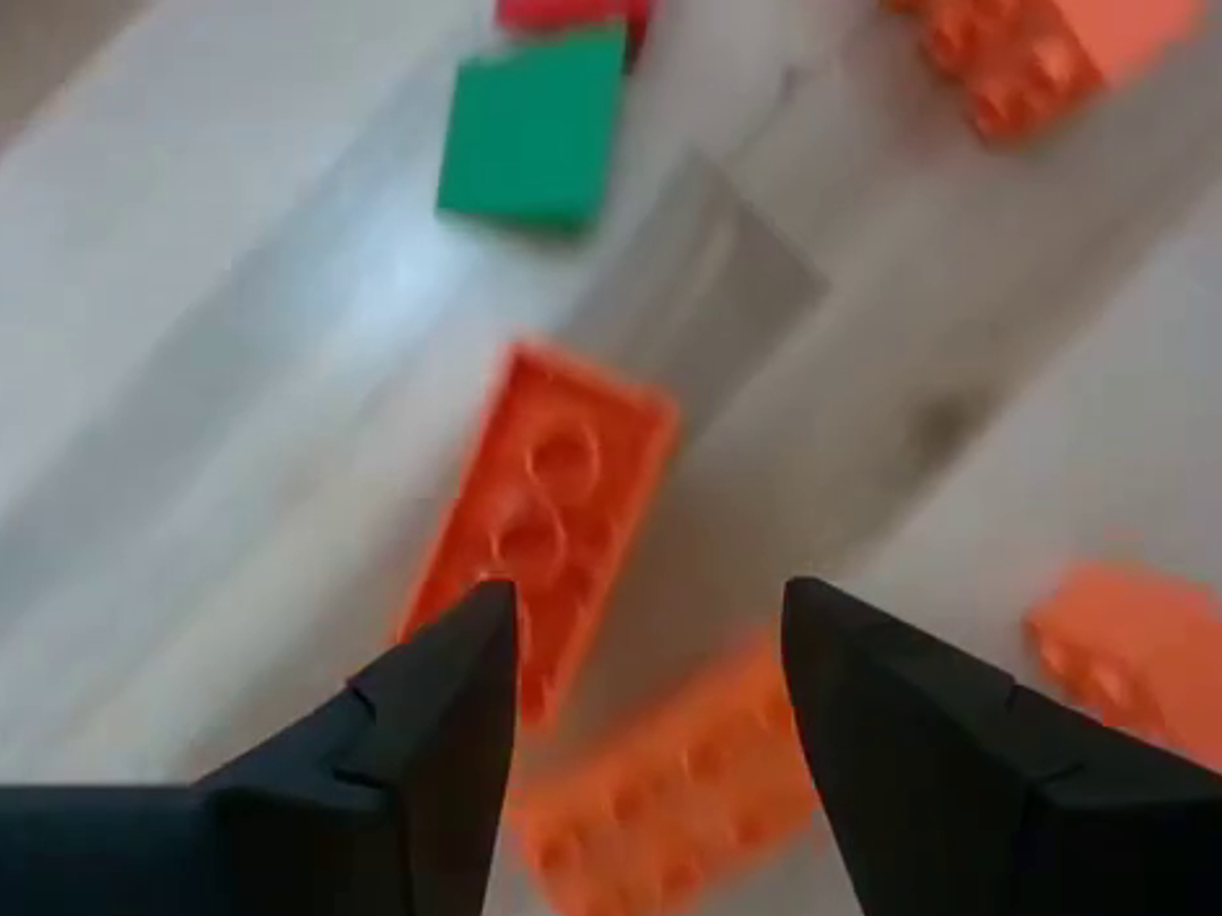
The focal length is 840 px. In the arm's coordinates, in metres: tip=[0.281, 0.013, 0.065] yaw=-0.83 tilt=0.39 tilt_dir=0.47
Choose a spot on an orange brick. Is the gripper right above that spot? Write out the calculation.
Orange brick: at (543, 520)
Going straight down, the gripper lands at: (602, 586)
Offset right in the image ≈ -0.010 m
Offset up in the image ≈ 0.012 m
Image right, in the arm's axes = (cos(yaw), sin(yaw)) = (cos(-0.83), sin(-0.83)) = (0.675, -0.738)
Image up, in the arm's axes = (-sin(yaw), cos(yaw)) = (0.738, 0.675)
Move = offset right * image right + offset up * image up = -0.010 * (0.675, -0.738) + 0.012 * (0.738, 0.675) = (0.002, 0.015) m
Target = tip + move = (0.281, 0.013) + (0.002, 0.015) = (0.283, 0.028) m
Distance to move = sqrt(0.002^2 + 0.015^2) = 0.015 m
Lined up (within 0.02 m)? 0.015 < 0.02, so yes
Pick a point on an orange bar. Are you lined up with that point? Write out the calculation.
Orange bar: at (681, 805)
Going straight down, the gripper lands at: (602, 586)
Offset right in the image ≈ 0.016 m
Offset up in the image ≈ -0.042 m
Image right, in the arm's axes = (cos(yaw), sin(yaw)) = (cos(-0.83), sin(-0.83)) = (0.675, -0.738)
Image up, in the arm's axes = (-sin(yaw), cos(yaw)) = (0.738, 0.675)
Move = offset right * image right + offset up * image up = 0.016 * (0.675, -0.738) + (-0.042) * (0.738, 0.675) = (-0.020, -0.040) m
Target = tip + move = (0.281, 0.013) + (-0.020, -0.040) = (0.261, -0.027) m
Distance to move = sqrt((-0.020)^2 + (-0.040)^2) = 0.045 m
Lined up (within 0.02 m)? 0.045 >= 0.02, so no
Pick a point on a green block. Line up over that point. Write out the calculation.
Green block: at (538, 94)
Going straight down, the gripper lands at: (602, 586)
Offset right in the image ≈ -0.011 m
Offset up in the image ≈ 0.092 m
Image right, in the arm's axes = (cos(yaw), sin(yaw)) = (cos(-0.83), sin(-0.83)) = (0.675, -0.738)
Image up, in the arm's axes = (-sin(yaw), cos(yaw)) = (0.738, 0.675)
Move = offset right * image right + offset up * image up = -0.011 * (0.675, -0.738) + 0.092 * (0.738, 0.675) = (0.060, 0.070) m
Target = tip + move = (0.281, 0.013) + (0.060, 0.070) = (0.341, 0.083) m
Distance to move = sqrt(0.060^2 + 0.070^2) = 0.092 m
Lined up to begin with (within 0.02 m)? 0.092 >= 0.02, so no
